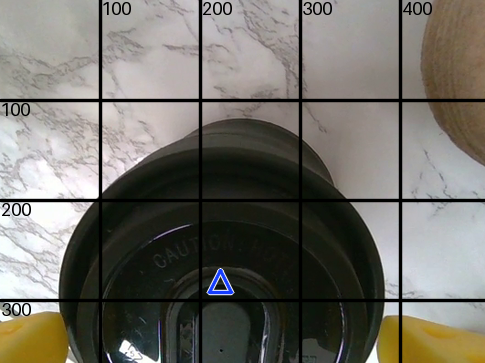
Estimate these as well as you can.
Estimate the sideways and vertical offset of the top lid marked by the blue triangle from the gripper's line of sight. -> left 0.000 m / up 0.019 m
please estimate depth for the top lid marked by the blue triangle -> 0.082 m
